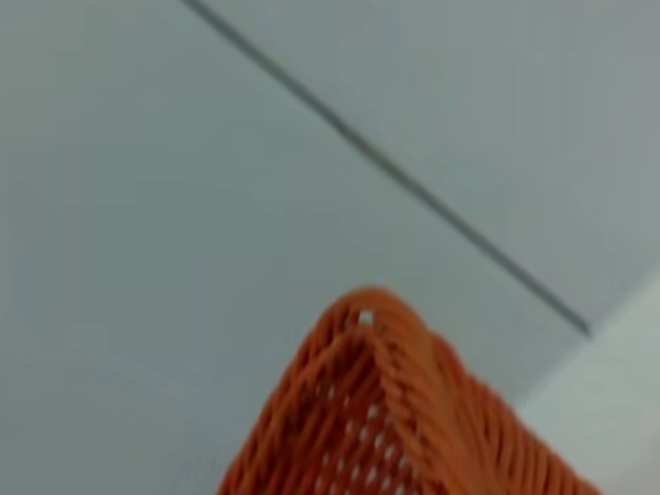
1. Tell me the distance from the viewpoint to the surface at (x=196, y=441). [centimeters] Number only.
46.3
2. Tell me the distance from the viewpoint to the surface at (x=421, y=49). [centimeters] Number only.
38.4
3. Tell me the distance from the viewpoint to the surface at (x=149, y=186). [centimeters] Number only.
40.3
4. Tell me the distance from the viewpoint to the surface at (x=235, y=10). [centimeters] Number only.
37.1
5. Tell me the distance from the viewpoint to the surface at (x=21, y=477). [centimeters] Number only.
45.5
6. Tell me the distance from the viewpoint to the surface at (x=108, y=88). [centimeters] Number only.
38.1
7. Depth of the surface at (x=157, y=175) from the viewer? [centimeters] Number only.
40.1
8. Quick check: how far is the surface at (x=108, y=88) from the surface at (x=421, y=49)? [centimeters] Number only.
12.8
